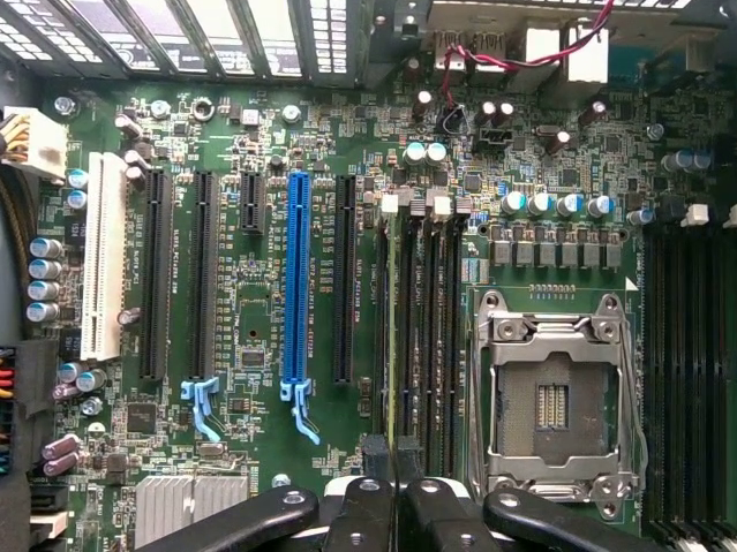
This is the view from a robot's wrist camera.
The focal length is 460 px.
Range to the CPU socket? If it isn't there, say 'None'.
20.6 centimeters

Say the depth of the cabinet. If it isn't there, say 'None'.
None

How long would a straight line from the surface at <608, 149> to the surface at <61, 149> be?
24.8 centimeters

